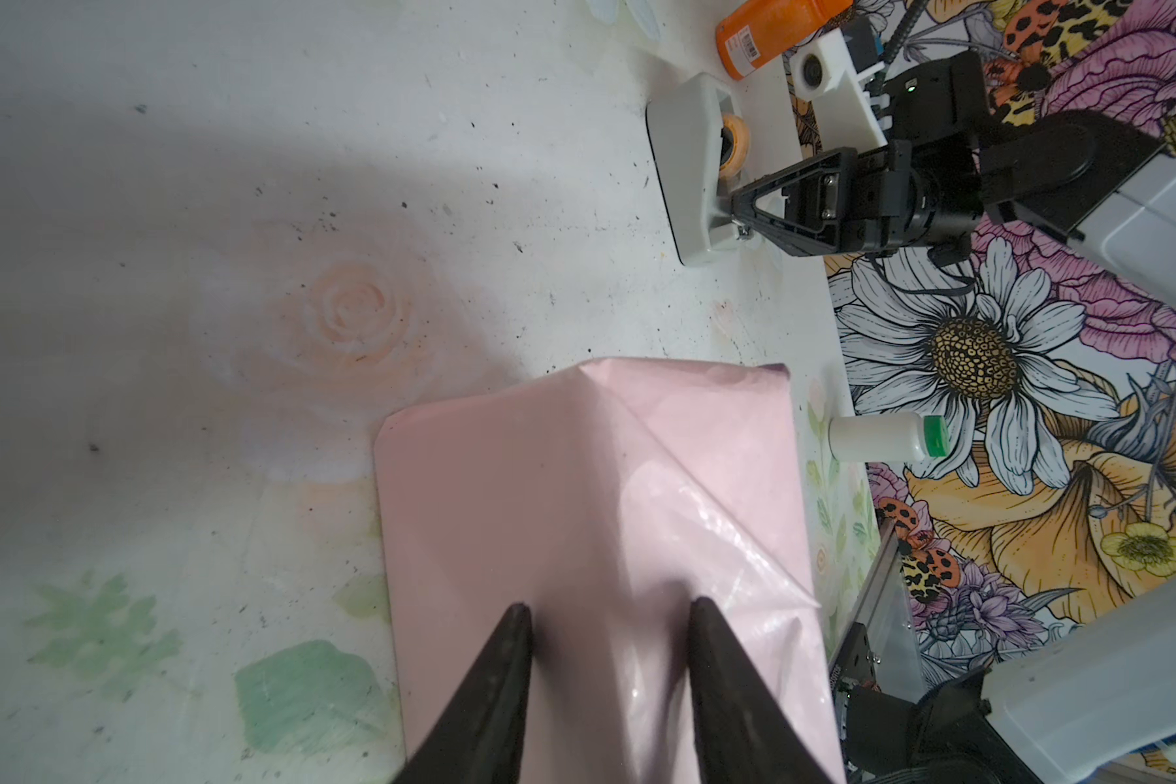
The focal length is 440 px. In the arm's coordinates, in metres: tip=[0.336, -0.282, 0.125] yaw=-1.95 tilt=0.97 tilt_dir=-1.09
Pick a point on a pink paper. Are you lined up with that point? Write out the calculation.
Pink paper: at (598, 494)
Where the gripper would land if lowered vertically: (607, 632)
Error right in the image ≈ -0.014 m
Error up in the image ≈ 0.027 m
Image right, in the arm's axes = (cos(yaw), sin(yaw)) = (cos(-1.95), sin(-1.95)) = (-0.370, -0.929)
Image up, in the arm's axes = (-sin(yaw), cos(yaw)) = (0.929, -0.370)
Move = error right * image right + error up * image up = -0.014 * (-0.370, -0.929) + 0.027 * (0.929, -0.370) = (0.030, 0.003) m
Target = tip + move = (0.336, -0.282) + (0.030, 0.003) = (0.366, -0.279) m
Distance to move = sqrt(0.030^2 + 0.003^2) = 0.030 m
Lined up (within 0.02 m)? 0.030 >= 0.02, so no
